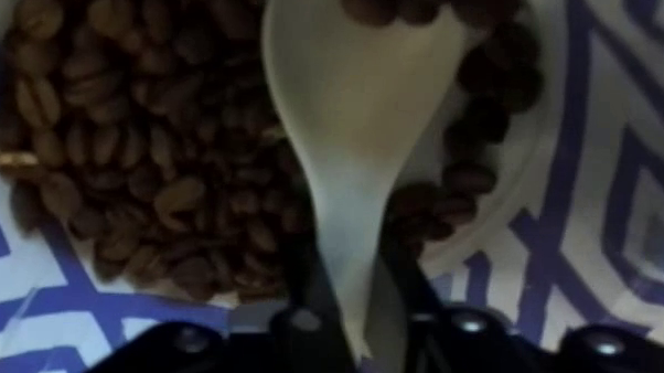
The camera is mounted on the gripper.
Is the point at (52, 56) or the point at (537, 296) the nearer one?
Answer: That would be the point at (52, 56).
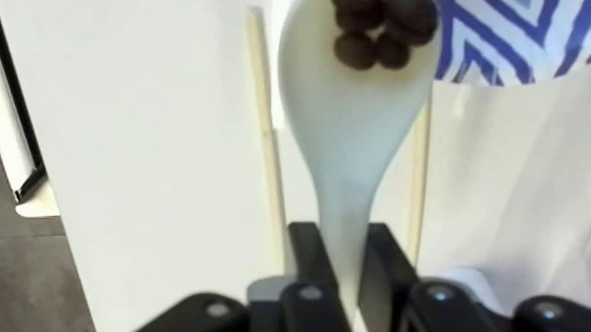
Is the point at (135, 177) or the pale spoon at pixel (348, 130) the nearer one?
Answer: That would be the pale spoon at pixel (348, 130).
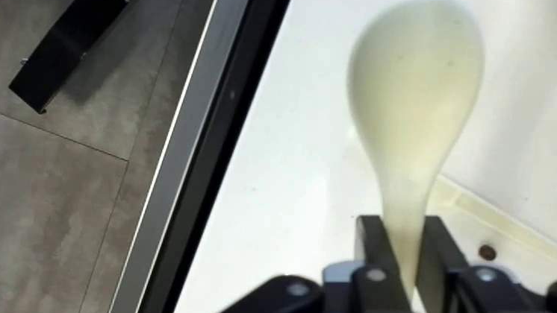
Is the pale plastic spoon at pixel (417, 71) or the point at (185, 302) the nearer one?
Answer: That would be the pale plastic spoon at pixel (417, 71).
